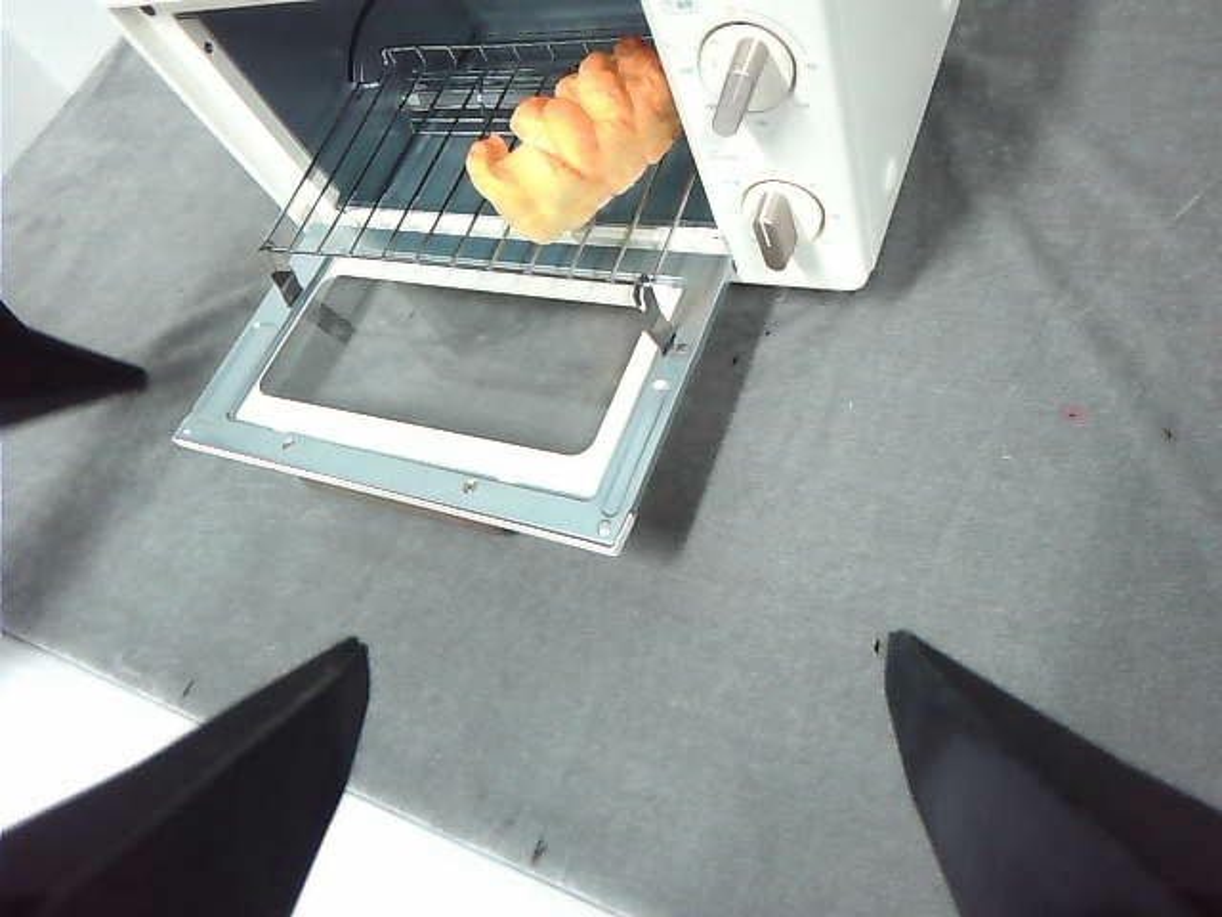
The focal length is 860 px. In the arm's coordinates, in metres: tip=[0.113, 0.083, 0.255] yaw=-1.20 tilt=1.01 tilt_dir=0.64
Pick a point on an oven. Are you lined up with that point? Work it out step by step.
Oven: pixel (434, 362)
Spot straight below the gripper: (880, 885)
Gap right in the picture ≈ -0.217 m
Gap up in the picture ≈ 0.289 m
Picture right, in the arm's axes = (cos(yaw), sin(yaw)) = (cos(-1.20), sin(-1.20)) = (0.362, -0.932)
Picture up, in the arm's axes = (-sin(yaw), cos(yaw)) = (0.932, 0.362)
Move = gap right × picture right + gap up × picture up = -0.217 × (0.362, -0.932) + 0.289 × (0.932, 0.362) = (0.191, 0.307) m
Target = tip + move = (0.113, 0.083) + (0.191, 0.307) = (0.304, 0.390) m
Length of the move = √(0.191² + 0.307²) = 0.362 m
Lined up (within 0.02 m)? 0.362 ≥ 0.02, so no
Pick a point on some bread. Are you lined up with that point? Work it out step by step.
Bread: pixel (608, 123)
Spot straight below the gripper: (880, 885)
Gap right in the picture ≈ -0.056 m
Gap up in the picture ≈ 0.290 m
Picture right, in the arm's axes = (cos(yaw), sin(yaw)) = (cos(-1.20), sin(-1.20)) = (0.362, -0.932)
Picture up, in the arm's axes = (-sin(yaw), cos(yaw)) = (0.932, 0.362)
Move = gap right × picture right + gap up × picture up = -0.056 × (0.362, -0.932) + 0.290 × (0.932, 0.362) = (0.250, 0.157) m
Target = tip + move = (0.113, 0.083) + (0.250, 0.157) = (0.363, 0.240) m
Length of the move = √(0.250² + 0.157²) = 0.295 m
Lined up (within 0.02 m)? 0.295 ≥ 0.02, so no
